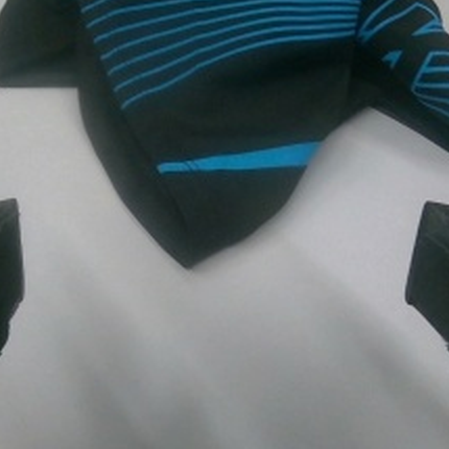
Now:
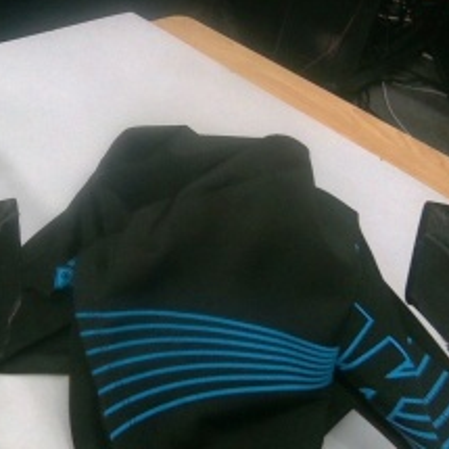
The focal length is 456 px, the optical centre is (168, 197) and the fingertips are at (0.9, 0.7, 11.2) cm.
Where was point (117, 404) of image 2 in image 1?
[128, 80]
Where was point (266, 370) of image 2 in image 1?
[283, 22]
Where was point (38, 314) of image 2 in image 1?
[43, 27]
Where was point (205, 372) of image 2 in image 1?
[219, 36]
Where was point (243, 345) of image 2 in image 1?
[257, 2]
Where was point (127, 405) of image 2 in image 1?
[138, 80]
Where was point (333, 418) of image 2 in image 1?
[354, 106]
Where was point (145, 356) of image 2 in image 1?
[154, 31]
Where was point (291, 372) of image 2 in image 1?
[311, 21]
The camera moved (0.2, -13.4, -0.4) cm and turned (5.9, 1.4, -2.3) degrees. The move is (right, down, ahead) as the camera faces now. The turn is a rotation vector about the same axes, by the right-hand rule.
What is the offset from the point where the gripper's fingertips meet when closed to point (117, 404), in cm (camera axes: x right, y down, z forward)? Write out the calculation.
Same point in image 1: (128, 80)
Lens distortion: small
Without the rotation = (128, 80) rotated by (-5.9, -1.4, 2.3) degrees = (121, 127)
Parallax in y = 127 - 404 = -277 px
Pixels from centre = 127 - 197 = -70 px
Depth = (focal length × move down - pixels from centre × move ahead) / parallax = (456 × (-13.4) - (-70) × (-0.4)) / (-277) = (-6110.4 - 28) / (-277) = -6138.4 / (-277) = 22.2 cm
Right of the camera = (x - centre x) × depth / focal length = (117 - 168) × 22.2 / 456 = -2.5 cm
Down from the camera = (y - centre y) × depth / focal length = (404 - 197) × 22.2 / 456 = 10.1 cm
From the fingertips = (right, down, depth) - fingertips = (-2.5, 10.1, 22.2) - (0.9, 0.7, 11.2) = (-3.4, 9.4, 11.0) cm
Would the fingertips close on that exact spot? no
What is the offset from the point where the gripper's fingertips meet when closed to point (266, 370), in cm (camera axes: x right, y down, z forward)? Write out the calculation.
Same point in image 1: (283, 22)
Lens distortion: small
Without the rotation = (283, 22) rotated by (-5.9, -1.4, 2.3) degrees = (273, 79)
Parallax in y = 79 - 370 = -291 px
Pixels from centre = 79 - 197 = -118 px
Depth = (focal length × move down - pixels from centre × move ahead) / parallax = (456 × (-13.4) - (-118) × (-0.4)) / (-291) = (-6110.4 - 47.2) / (-291) = -6157.6 / (-291) = 21.2 cm
Right of the camera = (x - centre x) × depth / focal length = (266 - 168) × 21.2 / 456 = 4.6 cm
Down from the camera = (y - centre y) × depth / focal length = (370 - 197) × 21.2 / 456 = 8.0 cm
From the fingertips = (right, down, depth) - fingertips = (4.6, 8.0, 21.2) - (0.9, 0.7, 11.2) = (3.7, 7.3, 10.0) cm
Would the fingertips close on that exact spot? no
